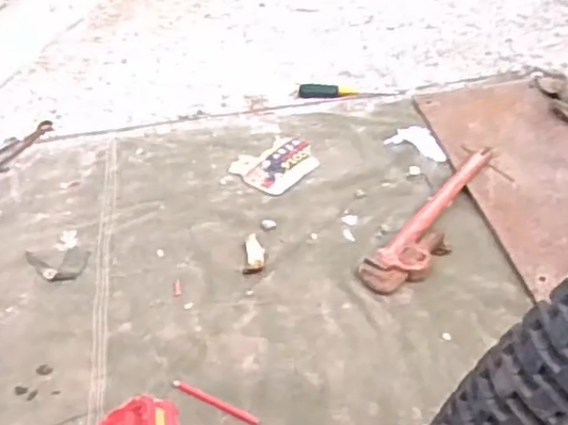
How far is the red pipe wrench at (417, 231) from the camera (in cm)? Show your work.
Edges: (361, 281), (492, 154)
Physical span parallel to the image plane ≈ 31.4 cm
Span in the image = √((492 - 361)² + (281 - 154)²) = 182 px
Focal length ≈ 680 px
Distance from the camera = focal length · physical span / span in the image = 680 · 31.4 / 182 = 117.3 cm
